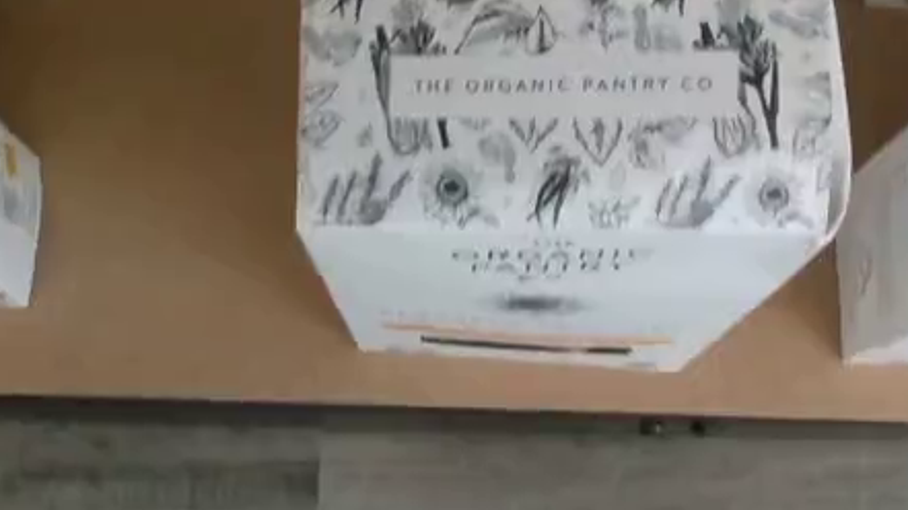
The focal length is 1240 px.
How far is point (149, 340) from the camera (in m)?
0.461
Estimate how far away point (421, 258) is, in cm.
30.1
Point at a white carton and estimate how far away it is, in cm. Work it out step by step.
Location: (561, 167)
Endpoints: (300, 155), (847, 181)
Span in pixels = √((847 − 300)² + (181 − 155)²) = 548 px
True span ≈ 12.2 cm
Depth = focal length × true span / span in pixels = 1240 × 12.2 / 548 = 27.6 cm
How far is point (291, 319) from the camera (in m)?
0.461
